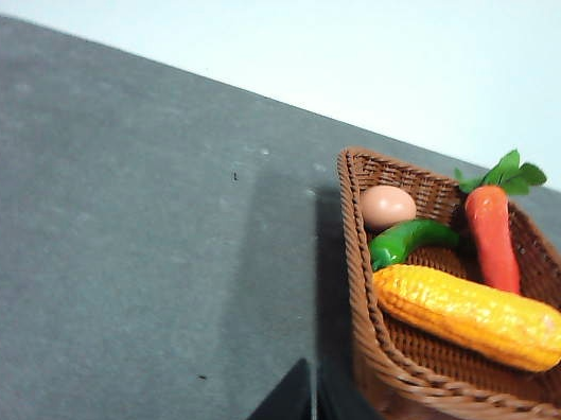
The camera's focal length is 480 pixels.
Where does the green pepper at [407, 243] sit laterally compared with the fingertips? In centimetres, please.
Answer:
right: 7.4 centimetres
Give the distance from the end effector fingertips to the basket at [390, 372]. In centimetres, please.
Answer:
~10.5 centimetres
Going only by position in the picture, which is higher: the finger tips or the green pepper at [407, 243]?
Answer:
the green pepper at [407, 243]
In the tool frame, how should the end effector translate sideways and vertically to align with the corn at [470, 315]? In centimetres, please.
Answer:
right: 9.9 centimetres; down: 7.4 centimetres
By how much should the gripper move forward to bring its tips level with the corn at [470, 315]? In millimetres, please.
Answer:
~173 millimetres
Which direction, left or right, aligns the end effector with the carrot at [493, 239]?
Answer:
right
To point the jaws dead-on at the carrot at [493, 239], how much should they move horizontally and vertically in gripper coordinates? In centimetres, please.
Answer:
right: 15.4 centimetres; down: 6.2 centimetres
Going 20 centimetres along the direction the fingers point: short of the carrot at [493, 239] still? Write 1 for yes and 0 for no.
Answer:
1
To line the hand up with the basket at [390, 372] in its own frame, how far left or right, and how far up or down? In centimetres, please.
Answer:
right: 3.4 centimetres; down: 5.6 centimetres
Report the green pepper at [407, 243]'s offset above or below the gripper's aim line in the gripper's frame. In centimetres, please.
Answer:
down: 5.5 centimetres
